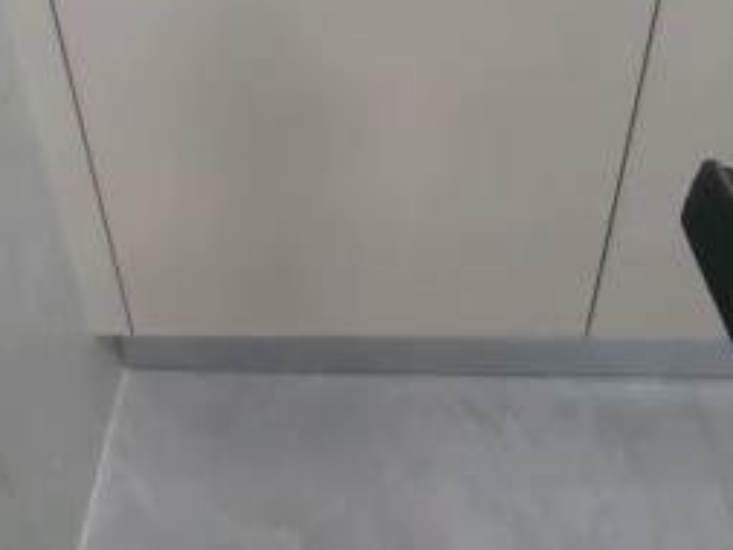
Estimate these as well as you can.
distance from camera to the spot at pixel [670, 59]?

664 mm

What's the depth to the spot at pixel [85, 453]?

817 mm

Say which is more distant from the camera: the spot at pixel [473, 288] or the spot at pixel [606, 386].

The spot at pixel [606, 386]

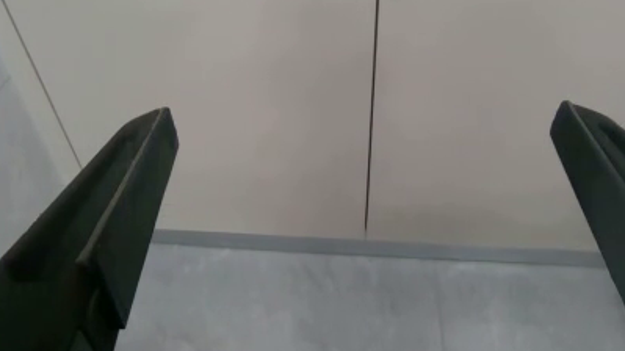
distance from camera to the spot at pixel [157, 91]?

613 mm

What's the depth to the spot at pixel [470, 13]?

500 mm

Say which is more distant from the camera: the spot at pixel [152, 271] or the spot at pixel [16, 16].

The spot at pixel [152, 271]

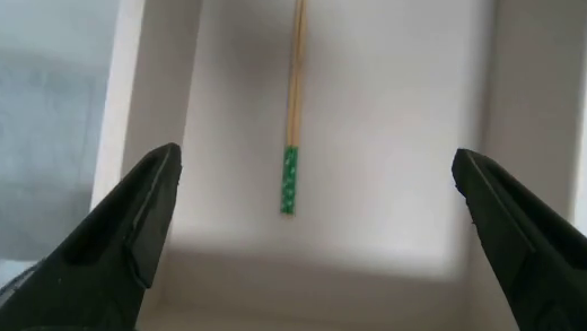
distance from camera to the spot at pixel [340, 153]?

401 mm

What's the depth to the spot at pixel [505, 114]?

348 mm

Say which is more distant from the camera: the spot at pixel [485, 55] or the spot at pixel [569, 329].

The spot at pixel [485, 55]

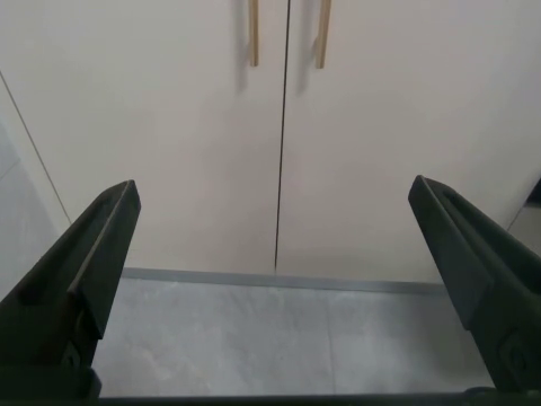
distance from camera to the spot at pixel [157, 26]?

450 mm

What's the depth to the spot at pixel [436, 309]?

841 mm

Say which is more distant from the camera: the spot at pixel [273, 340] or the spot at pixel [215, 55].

The spot at pixel [273, 340]

